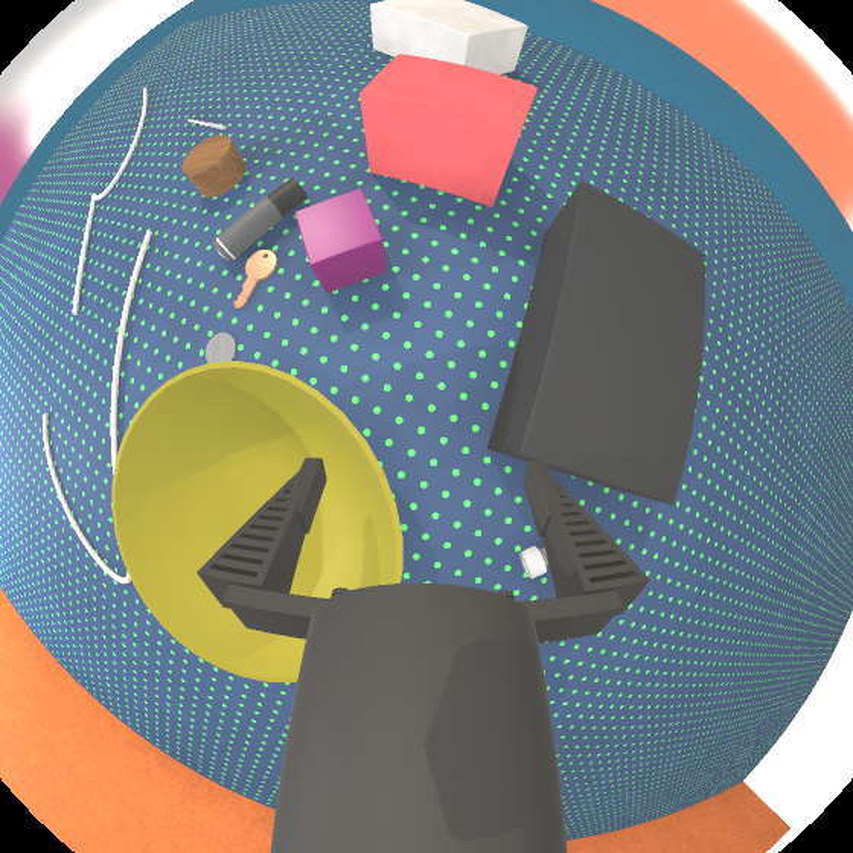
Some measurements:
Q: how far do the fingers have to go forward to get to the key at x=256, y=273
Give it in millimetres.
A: 114 millimetres along the approach axis.
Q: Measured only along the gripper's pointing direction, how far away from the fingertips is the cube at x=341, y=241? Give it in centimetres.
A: About 8.4 centimetres along the axis.
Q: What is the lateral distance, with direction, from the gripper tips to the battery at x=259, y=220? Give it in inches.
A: Roughly 4.3 inches to the left for the battery at x=259, y=220.
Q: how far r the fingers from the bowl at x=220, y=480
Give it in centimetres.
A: I estimate 14.3 centimetres.
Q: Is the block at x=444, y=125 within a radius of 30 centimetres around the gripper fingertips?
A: Yes
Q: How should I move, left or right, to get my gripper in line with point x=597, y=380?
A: It's right for point x=597, y=380.
